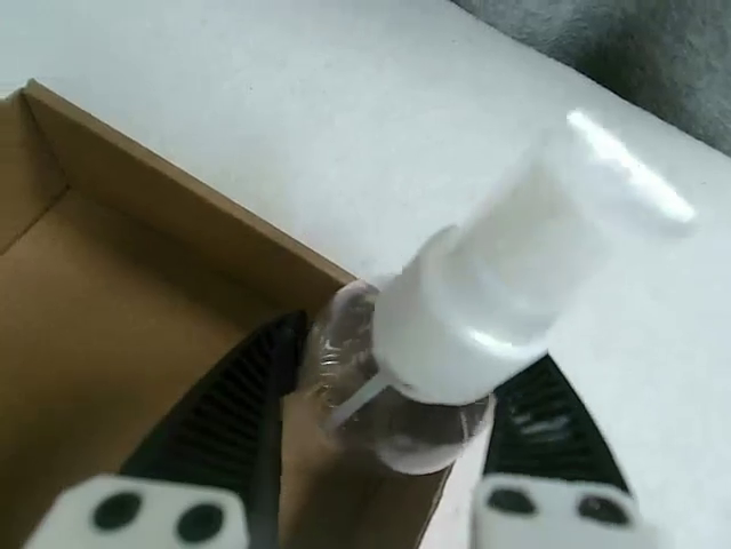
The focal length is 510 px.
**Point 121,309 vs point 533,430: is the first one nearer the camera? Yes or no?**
no

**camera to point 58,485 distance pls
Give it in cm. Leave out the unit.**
15.2

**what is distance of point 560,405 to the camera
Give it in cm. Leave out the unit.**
9.9

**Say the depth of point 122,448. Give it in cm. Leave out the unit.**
15.9

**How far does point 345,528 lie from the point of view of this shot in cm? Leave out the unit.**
16.3

